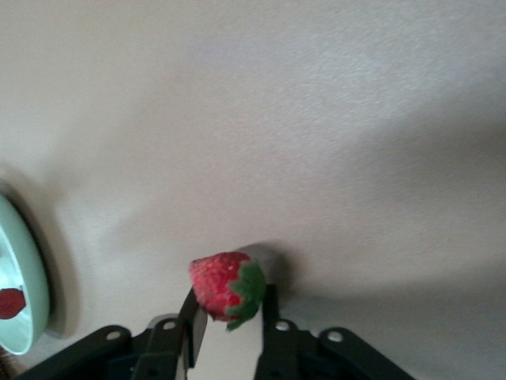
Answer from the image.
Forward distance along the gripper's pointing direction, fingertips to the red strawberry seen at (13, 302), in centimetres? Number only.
14.7
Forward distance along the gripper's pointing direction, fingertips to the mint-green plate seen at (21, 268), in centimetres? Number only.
10.5
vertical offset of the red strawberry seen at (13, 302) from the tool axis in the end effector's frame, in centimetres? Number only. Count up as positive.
-7.4
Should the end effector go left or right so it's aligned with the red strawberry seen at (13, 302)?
left
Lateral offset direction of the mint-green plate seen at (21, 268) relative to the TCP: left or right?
left
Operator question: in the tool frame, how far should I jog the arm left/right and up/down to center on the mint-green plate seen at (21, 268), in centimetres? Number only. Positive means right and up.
[-19.5, -2.1]
